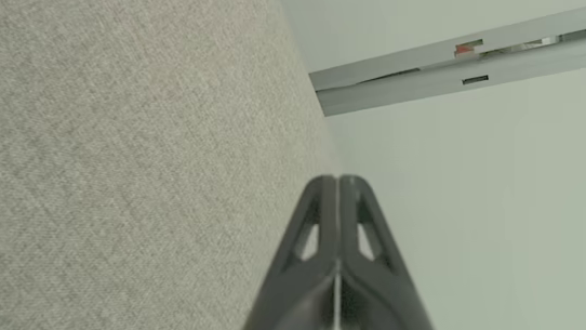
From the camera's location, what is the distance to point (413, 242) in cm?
84.9

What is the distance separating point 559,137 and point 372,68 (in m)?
0.274

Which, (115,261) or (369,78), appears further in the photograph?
(369,78)

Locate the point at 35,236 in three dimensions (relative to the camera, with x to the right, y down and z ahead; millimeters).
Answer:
(-79, 22, 164)

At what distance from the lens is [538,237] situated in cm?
79.2

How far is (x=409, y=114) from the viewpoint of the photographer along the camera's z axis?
0.731 metres

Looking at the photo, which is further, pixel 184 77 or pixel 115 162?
pixel 184 77

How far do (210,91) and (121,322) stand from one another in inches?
4.89

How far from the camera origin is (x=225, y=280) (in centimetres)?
24.8

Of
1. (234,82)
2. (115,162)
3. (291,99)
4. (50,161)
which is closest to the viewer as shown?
(50,161)

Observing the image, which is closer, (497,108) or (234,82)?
(234,82)

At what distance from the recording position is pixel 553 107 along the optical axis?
67.8 cm

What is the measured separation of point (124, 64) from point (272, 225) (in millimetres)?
128

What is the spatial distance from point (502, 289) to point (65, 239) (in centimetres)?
83.6

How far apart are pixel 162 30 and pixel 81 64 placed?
0.058 meters

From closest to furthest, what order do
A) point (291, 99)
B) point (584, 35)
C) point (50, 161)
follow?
point (50, 161) < point (291, 99) < point (584, 35)

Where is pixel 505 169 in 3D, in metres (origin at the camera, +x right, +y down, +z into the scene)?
(0.308, 0.006, 0.744)

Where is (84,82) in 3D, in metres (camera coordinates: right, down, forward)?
(-0.074, -0.030, 0.192)

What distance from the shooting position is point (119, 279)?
19.1cm

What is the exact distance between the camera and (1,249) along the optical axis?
0.506 feet

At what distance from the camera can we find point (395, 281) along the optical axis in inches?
3.06

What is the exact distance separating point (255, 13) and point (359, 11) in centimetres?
34.6

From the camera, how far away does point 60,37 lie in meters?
0.186
